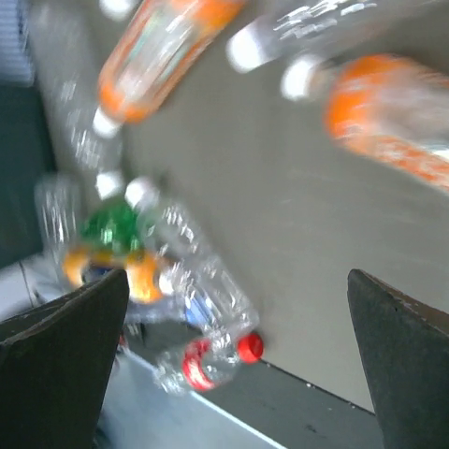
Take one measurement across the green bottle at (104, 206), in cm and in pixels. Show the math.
Real span ≈ 9.7 cm
Edges: (99, 174), (113, 252)
Span in the image = √((113 − 99)² + (252 − 174)²) = 79 px
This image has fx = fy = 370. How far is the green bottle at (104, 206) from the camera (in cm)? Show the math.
Distance from the camera = focal length × real span ÷ span in the image = 370 × 9.7 ÷ 79 = 45.4 cm
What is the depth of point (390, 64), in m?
0.225
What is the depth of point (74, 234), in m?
0.555
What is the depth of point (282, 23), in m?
0.250
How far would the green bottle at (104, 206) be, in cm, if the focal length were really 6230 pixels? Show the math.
Distance from the camera = focal length × real span ÷ span in the image = 6230 × 9.7 ÷ 79 = 764.9 cm
